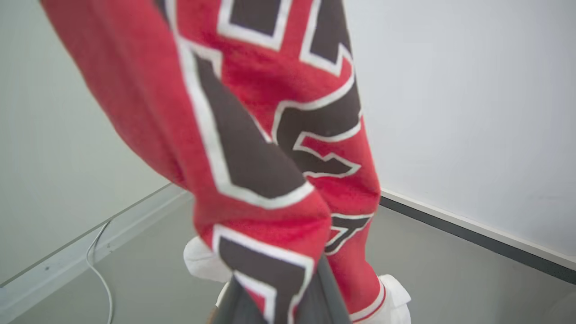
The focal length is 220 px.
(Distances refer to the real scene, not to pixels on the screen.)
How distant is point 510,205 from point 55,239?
1.12 metres

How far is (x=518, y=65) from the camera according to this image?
379 mm

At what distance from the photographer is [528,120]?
16.06 inches

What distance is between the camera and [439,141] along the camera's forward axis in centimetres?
54.0

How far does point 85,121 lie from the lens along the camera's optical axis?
0.52 meters

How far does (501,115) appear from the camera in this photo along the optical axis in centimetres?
43.4

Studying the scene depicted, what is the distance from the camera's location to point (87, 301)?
1.815 feet

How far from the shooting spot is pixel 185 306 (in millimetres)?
543

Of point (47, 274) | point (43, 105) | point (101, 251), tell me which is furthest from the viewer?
point (101, 251)

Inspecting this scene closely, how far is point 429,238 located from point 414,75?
0.44 meters

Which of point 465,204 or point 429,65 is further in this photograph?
point 465,204

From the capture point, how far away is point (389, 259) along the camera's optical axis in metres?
0.58

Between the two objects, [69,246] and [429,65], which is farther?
[69,246]

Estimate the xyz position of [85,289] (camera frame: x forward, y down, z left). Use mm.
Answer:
(585, 305, 562)

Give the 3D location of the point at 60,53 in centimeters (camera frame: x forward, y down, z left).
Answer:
(44.6, -27.5, 49.1)

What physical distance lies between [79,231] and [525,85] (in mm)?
1086

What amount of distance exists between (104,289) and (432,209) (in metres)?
0.95
